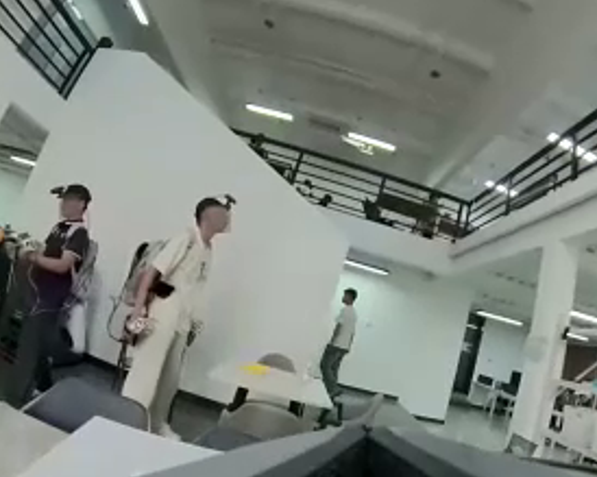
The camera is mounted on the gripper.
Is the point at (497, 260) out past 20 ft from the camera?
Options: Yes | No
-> No
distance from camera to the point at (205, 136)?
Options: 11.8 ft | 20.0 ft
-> 11.8 ft
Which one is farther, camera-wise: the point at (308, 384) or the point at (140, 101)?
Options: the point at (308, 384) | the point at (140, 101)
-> the point at (140, 101)
